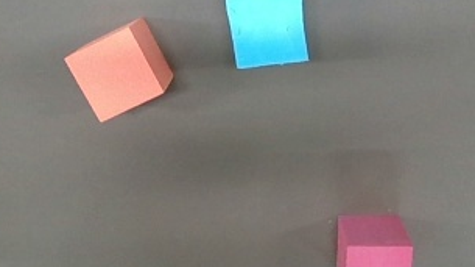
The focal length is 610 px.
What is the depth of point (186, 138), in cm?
56.4
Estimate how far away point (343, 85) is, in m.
0.550
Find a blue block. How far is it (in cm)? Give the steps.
Pixel: (267, 10)
Edge pixels: (231, 28), (302, 20)
Span in pixels = sqrt((302 - 231)^2 + (28 - 20)^2) = 71 px
True span ≈ 5.6 cm
Depth = focal length * true span / span in pixels = 610 * 5.6 / 71 = 48.1 cm
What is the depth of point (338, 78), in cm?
54.8
